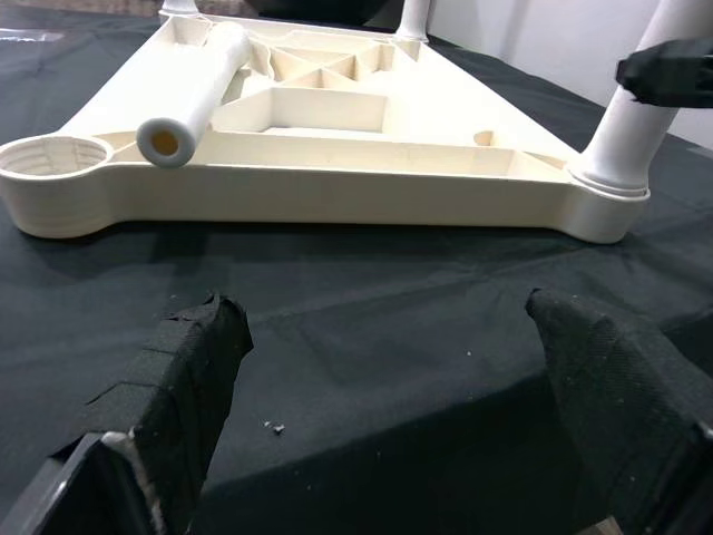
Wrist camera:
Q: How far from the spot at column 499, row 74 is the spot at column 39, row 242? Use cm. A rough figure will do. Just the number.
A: 70
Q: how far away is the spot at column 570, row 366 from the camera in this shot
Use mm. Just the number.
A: 88
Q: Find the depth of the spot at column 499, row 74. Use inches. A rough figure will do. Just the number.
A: 29
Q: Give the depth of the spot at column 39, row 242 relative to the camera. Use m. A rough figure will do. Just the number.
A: 0.22
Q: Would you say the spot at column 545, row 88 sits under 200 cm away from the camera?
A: yes
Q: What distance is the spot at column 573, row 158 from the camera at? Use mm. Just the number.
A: 302
